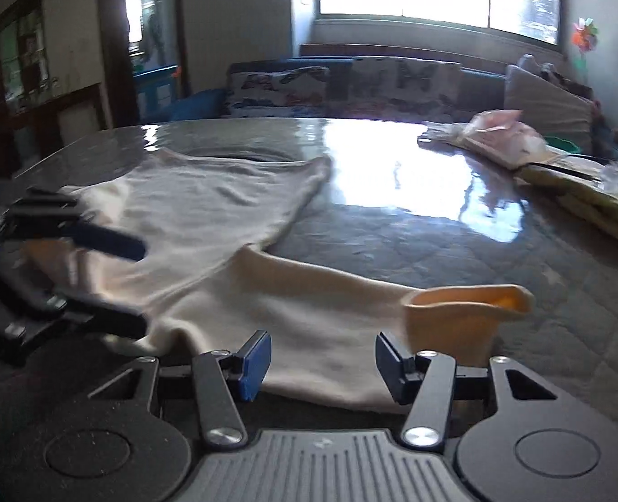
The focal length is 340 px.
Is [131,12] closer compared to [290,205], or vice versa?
[290,205]

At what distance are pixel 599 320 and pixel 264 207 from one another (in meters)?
0.318

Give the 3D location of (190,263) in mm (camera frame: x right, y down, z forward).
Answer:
(-93, 9, 253)

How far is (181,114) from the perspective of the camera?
5.039 feet

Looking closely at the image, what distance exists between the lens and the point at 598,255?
0.242 m

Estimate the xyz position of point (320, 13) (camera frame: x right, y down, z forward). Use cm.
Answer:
(7.5, -193.6, 224.7)

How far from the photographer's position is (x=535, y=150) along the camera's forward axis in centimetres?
38.0

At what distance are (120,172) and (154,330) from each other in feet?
1.246

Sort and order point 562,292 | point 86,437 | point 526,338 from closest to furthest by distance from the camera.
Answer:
point 86,437 < point 526,338 < point 562,292

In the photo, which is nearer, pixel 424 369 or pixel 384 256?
pixel 424 369

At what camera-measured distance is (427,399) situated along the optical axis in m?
0.071

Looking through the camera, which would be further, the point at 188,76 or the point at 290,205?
the point at 188,76

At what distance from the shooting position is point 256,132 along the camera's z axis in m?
0.563

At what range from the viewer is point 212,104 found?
1779mm

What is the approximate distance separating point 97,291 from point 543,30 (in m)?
3.186

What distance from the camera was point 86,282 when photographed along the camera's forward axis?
201mm

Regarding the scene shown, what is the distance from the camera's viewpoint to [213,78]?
6.739ft

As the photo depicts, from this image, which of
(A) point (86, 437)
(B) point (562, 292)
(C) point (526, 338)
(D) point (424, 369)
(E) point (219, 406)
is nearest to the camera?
(A) point (86, 437)

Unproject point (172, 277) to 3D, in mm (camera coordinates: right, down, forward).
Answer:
(-103, 20, 239)

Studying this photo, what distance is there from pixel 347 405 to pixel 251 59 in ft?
7.430

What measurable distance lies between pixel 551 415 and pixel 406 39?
2.710 meters

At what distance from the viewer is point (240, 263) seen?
0.236 metres

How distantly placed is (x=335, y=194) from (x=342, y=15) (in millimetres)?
2611
